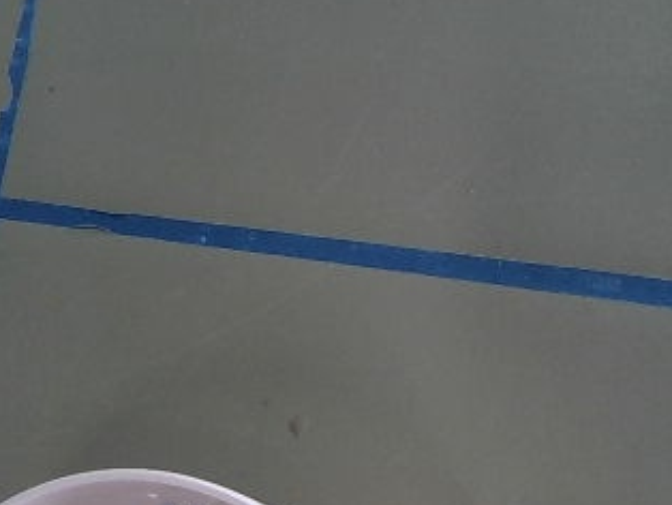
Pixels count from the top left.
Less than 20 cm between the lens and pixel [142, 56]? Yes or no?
No.
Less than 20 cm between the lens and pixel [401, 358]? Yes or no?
No.
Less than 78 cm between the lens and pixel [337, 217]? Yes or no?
Yes.
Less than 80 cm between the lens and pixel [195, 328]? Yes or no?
Yes.
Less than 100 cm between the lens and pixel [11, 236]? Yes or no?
Yes.
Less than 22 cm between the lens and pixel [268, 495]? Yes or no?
No.
